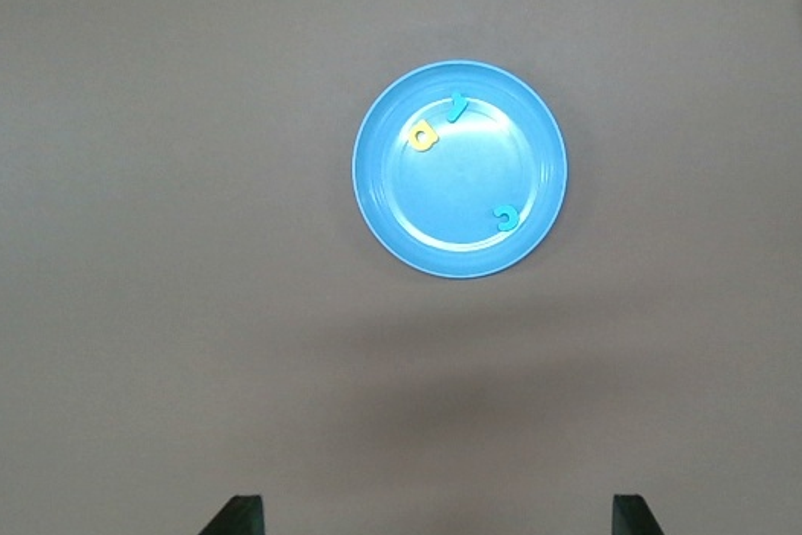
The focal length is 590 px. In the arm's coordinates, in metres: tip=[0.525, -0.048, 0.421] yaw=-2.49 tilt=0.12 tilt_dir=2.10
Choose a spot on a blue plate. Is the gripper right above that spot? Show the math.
Blue plate: pixel (461, 156)
Spot straight below the gripper: (472, 258)
Offset right in the image: about -0.008 m
Offset up in the image: about 0.097 m
Image right, in the arm's axes = (cos(yaw), sin(yaw)) = (cos(-2.49), sin(-2.49)) = (-0.795, -0.606)
Image up, in the arm's axes = (-sin(yaw), cos(yaw)) = (0.606, -0.795)
Move = offset right * image right + offset up * image up = -0.008 * (-0.795, -0.606) + 0.097 * (0.606, -0.795) = (0.065, -0.072) m
Goal = tip + move = (0.525, -0.048) + (0.065, -0.072) = (0.590, -0.120) m
Length of the move = sqrt(0.065^2 + (-0.072)^2) = 0.097 m
Lined up (within 0.02 m)? 0.097 >= 0.02, so no
